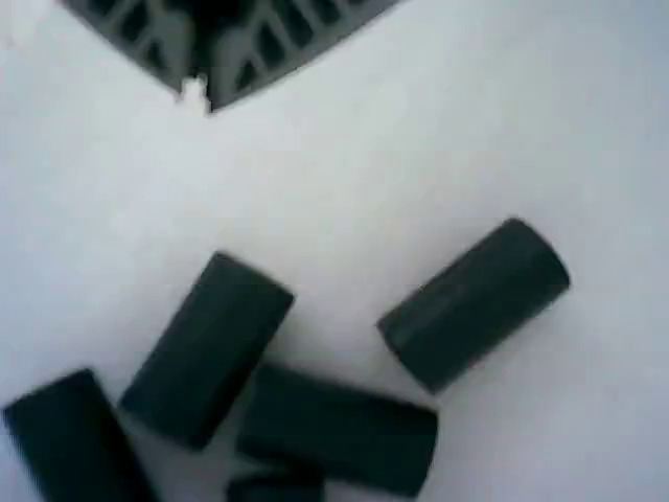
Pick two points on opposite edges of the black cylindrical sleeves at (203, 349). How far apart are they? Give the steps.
Actual span ≈ 3.8 cm
Edge pixels: (167, 326), (248, 378)
Span in the image = √((248 - 167)² + (378 - 326)²) = 96 px
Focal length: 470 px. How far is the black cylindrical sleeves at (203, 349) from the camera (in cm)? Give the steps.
Depth = focal length × actual span / span in the image = 470 × 3.8 / 96 = 18.6 cm
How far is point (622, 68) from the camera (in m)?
0.229
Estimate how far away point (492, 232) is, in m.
0.206
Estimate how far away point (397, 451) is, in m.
0.189
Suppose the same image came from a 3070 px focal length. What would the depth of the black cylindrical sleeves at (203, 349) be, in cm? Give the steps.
Depth = focal length × actual span / span in the image = 3070 × 3.8 / 96 = 121.5 cm
